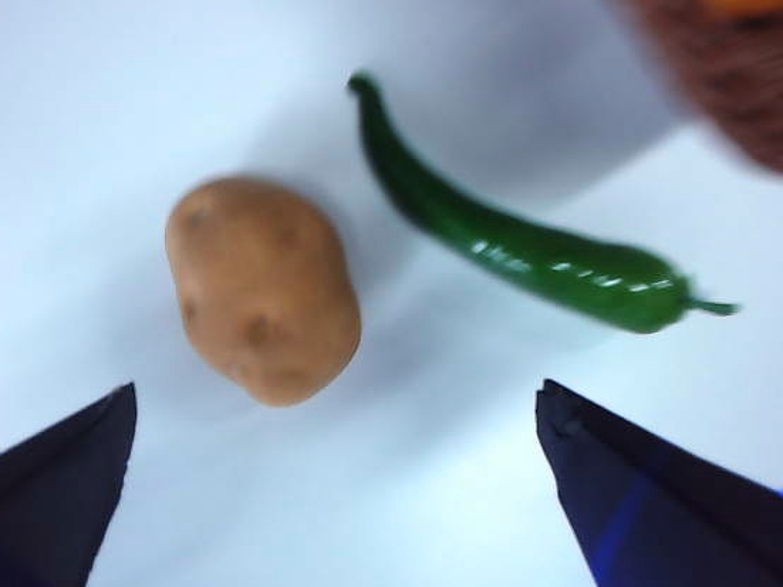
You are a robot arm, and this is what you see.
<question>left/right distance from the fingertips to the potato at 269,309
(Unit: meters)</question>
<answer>Estimate: 0.022 meters to the left.</answer>
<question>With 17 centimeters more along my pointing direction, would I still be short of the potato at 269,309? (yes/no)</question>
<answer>no</answer>
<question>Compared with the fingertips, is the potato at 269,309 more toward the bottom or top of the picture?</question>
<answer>The potato at 269,309 is closer to the top edge than the fingertips.</answer>
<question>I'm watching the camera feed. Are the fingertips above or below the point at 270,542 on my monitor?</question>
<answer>In the picture, the fingertips are above the point at 270,542.</answer>
